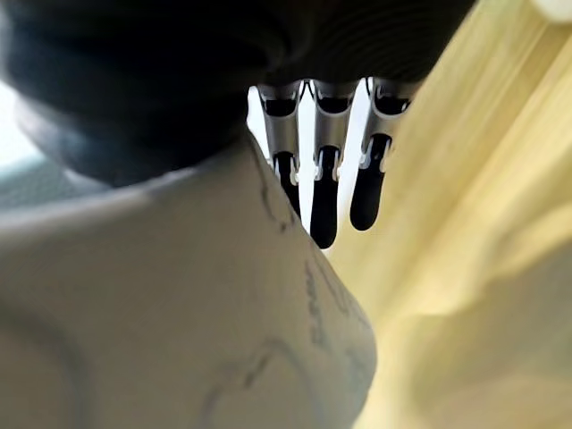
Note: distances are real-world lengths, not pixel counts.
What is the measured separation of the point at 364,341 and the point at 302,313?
0.186 ft

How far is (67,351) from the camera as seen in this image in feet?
0.21

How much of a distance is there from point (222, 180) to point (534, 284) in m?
0.19

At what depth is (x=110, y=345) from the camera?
71mm

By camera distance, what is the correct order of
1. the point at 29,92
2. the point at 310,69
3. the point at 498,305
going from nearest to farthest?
the point at 29,92 < the point at 310,69 < the point at 498,305

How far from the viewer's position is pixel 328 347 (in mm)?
78

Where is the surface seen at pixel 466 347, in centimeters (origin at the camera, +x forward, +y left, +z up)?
(18.2, -12.5, -7.8)

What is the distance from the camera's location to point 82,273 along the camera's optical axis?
7.1cm

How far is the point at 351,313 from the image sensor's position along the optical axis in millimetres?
97

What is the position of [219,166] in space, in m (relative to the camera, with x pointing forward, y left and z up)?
(0.052, 0.010, 0.011)

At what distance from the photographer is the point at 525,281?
0.16 m

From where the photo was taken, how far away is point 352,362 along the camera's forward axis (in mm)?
98

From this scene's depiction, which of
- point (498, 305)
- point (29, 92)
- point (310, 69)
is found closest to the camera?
point (29, 92)

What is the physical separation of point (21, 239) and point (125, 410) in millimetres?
47

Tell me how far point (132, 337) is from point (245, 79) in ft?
0.16

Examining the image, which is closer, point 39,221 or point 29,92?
point 29,92

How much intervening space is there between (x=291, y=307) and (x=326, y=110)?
87mm

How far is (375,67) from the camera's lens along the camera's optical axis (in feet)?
0.21

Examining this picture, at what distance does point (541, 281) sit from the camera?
0.512 ft

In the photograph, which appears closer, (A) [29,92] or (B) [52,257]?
(A) [29,92]

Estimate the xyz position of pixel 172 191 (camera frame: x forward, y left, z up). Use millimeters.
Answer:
(48, 18, 6)

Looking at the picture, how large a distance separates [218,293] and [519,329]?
20.0 cm

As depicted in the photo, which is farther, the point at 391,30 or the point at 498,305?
the point at 498,305
